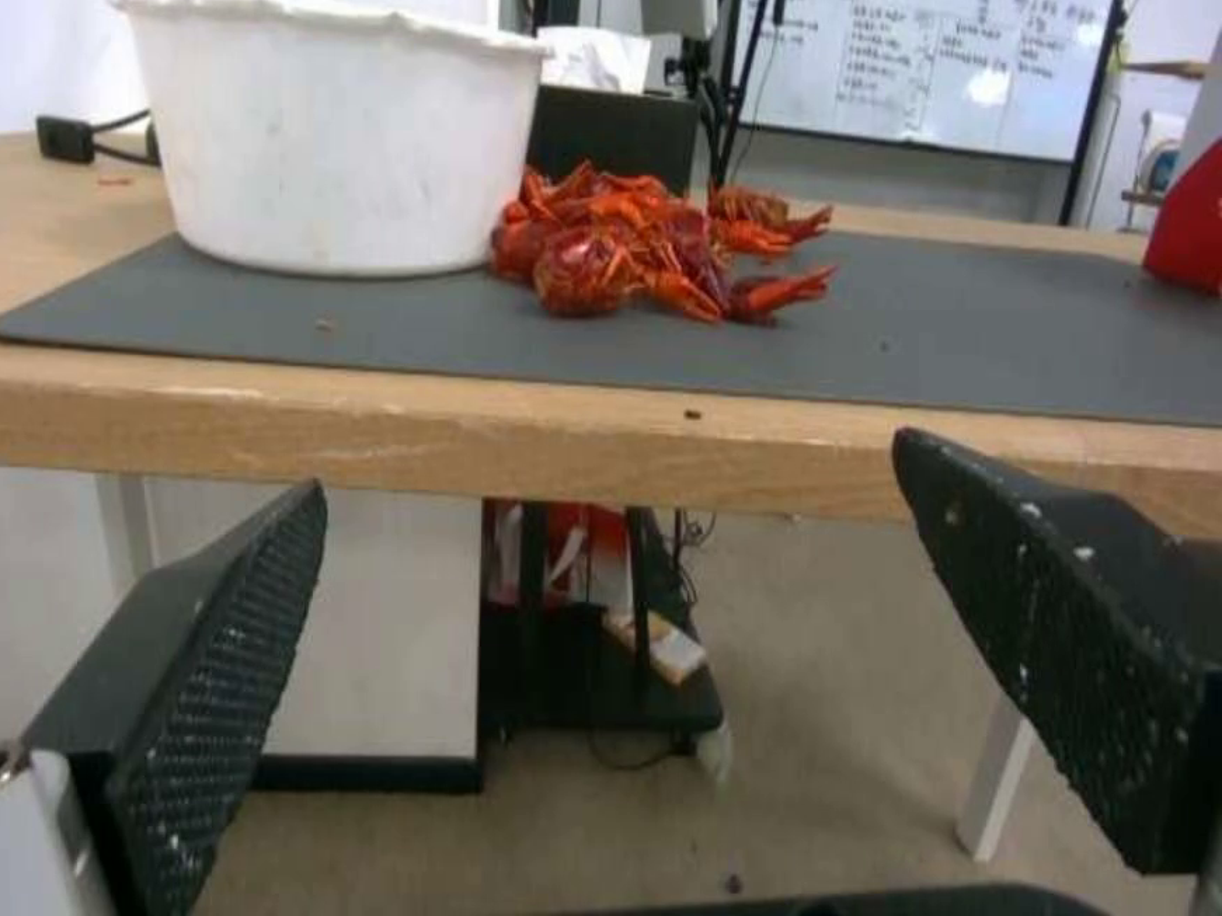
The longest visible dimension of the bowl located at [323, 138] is 7.2 inches.
